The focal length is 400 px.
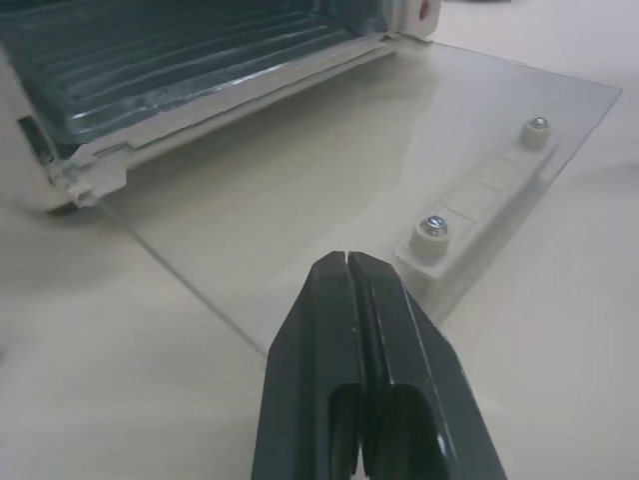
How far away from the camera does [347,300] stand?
72 millimetres

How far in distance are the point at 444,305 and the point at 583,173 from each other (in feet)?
0.427

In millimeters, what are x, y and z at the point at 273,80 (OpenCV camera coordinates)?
(-25, -85, 207)

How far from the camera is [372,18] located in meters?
0.281

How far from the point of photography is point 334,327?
0.066 meters

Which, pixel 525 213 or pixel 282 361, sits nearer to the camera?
pixel 282 361

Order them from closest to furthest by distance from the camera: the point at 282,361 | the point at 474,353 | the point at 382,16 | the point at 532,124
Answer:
the point at 282,361 < the point at 474,353 < the point at 532,124 < the point at 382,16

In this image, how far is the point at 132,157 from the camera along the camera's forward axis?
16.9 centimetres

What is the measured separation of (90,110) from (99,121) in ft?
0.052

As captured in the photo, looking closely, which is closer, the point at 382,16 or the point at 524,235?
the point at 524,235

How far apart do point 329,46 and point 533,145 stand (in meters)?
0.145

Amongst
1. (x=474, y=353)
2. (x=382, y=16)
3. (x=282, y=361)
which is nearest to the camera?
(x=282, y=361)

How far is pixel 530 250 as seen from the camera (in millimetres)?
173

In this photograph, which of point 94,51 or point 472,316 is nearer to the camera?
point 472,316

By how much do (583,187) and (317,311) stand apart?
196 mm

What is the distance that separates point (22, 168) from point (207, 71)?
0.108 m

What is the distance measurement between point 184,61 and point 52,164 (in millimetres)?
103

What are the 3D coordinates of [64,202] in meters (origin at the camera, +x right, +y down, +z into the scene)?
(-0.109, -0.017, 0.167)

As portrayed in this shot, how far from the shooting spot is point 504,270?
0.539 ft

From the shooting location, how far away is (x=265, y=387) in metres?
0.061

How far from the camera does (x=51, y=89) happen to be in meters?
0.197

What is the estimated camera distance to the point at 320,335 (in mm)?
64

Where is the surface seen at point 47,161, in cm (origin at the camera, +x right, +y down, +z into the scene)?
(-10.9, -3.2, 15.5)
